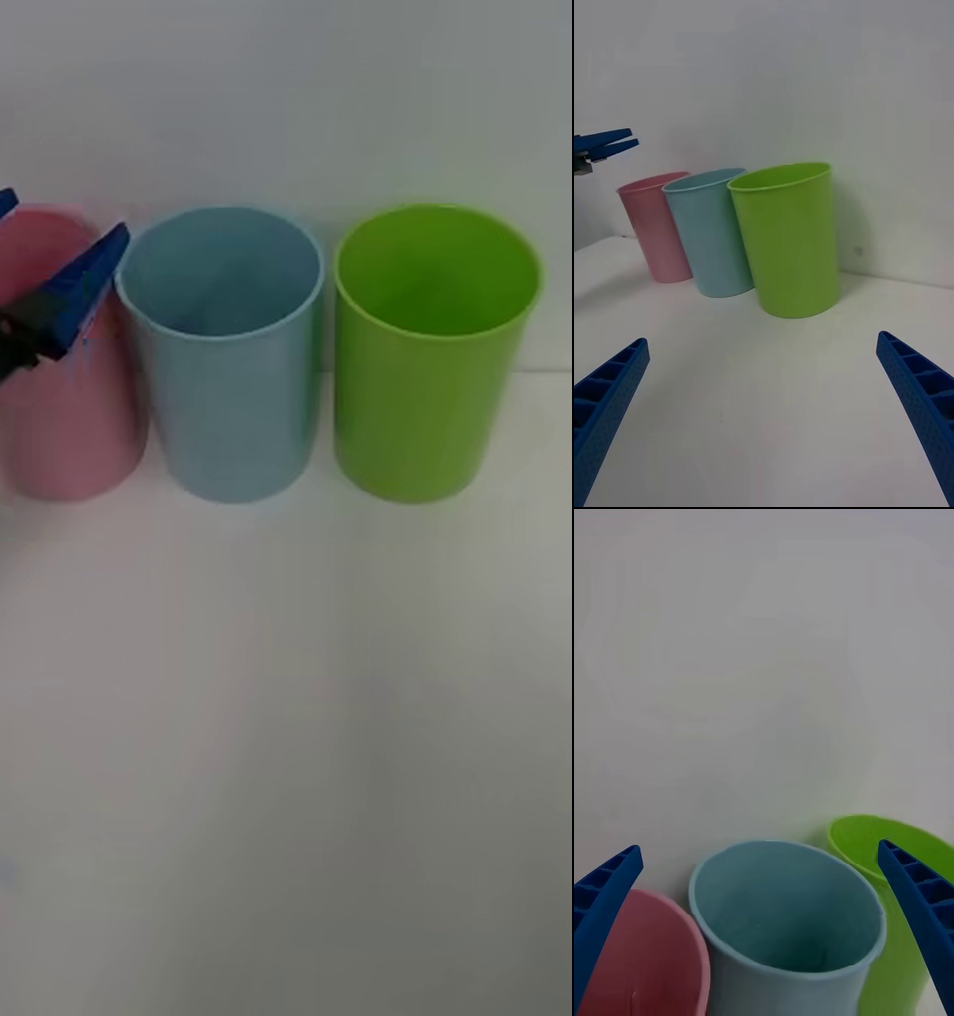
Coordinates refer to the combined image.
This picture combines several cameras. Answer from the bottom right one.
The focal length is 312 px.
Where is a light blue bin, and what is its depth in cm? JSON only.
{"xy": [788, 920], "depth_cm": 34.3}
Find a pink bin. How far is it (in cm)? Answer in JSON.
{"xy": [645, 961], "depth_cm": 24.1}
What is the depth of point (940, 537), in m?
0.401
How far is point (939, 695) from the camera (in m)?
0.496
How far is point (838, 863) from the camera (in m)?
0.314
